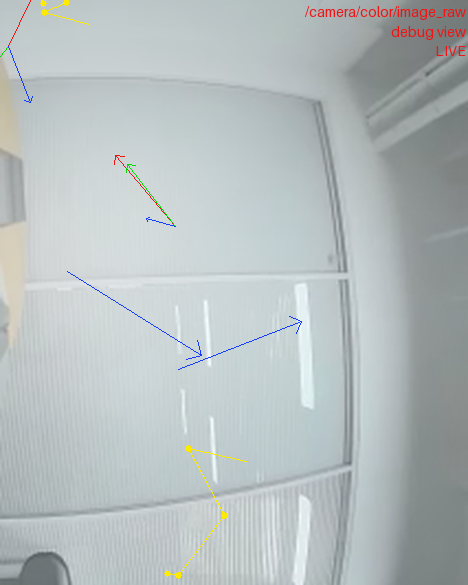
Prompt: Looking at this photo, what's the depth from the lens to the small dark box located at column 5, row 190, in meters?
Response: about 0.78 m

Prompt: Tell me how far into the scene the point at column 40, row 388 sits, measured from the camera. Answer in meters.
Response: about 1.27 m

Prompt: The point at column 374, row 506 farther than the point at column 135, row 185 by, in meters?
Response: about 0.40 m

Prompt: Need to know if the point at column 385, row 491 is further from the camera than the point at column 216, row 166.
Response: yes

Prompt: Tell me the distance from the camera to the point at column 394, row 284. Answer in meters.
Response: about 2.07 m

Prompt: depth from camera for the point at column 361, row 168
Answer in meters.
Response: about 2.06 m

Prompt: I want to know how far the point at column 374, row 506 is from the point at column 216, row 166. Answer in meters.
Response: about 2.31 m

